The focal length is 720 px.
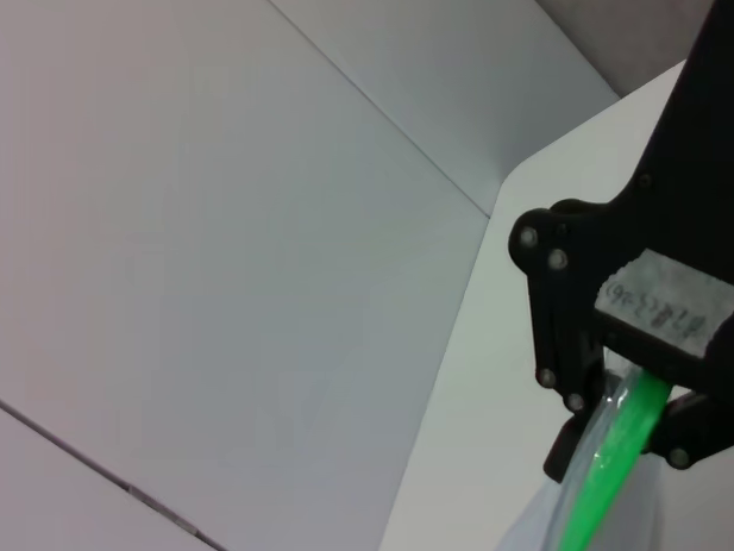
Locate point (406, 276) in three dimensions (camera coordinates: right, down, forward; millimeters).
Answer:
(30, 1, 552)

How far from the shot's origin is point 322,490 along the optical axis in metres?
0.47

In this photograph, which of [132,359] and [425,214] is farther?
[425,214]

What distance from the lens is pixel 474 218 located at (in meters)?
0.61

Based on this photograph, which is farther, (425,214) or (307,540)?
(425,214)

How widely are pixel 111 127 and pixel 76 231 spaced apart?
0.07 m

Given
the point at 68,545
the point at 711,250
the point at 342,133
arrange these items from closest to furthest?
the point at 711,250 < the point at 68,545 < the point at 342,133

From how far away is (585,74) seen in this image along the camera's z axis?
2.391 ft

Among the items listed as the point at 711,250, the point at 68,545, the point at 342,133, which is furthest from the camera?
the point at 342,133

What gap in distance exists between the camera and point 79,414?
0.40 metres

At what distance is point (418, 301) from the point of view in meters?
0.55

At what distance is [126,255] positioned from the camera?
0.43 meters

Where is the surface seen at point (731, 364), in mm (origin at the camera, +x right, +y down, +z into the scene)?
(64, 16, 129)

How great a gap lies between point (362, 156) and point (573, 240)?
0.42 meters

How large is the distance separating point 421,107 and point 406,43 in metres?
0.06

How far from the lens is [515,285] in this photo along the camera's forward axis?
0.53 meters

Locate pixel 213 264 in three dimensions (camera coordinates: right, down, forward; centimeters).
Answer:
(-9.8, -0.7, 46.3)

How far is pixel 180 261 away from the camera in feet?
1.48

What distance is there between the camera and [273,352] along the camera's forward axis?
0.47m

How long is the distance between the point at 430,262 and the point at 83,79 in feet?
0.91

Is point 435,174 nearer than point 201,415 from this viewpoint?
No

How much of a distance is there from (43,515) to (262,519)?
126 millimetres
